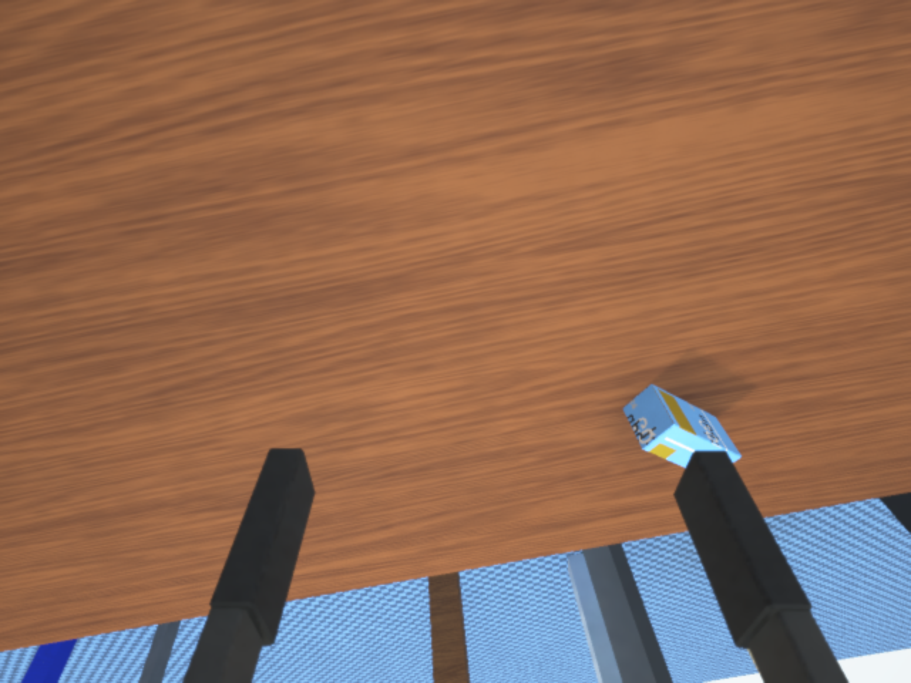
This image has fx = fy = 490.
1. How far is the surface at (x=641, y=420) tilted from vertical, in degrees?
roughly 0°
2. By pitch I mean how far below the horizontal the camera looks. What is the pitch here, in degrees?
roughly 50°
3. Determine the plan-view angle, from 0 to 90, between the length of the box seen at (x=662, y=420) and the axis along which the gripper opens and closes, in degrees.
roughly 33°
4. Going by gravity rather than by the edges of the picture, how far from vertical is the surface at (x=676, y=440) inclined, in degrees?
roughly 90°
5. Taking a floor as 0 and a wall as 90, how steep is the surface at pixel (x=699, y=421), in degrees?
roughly 90°
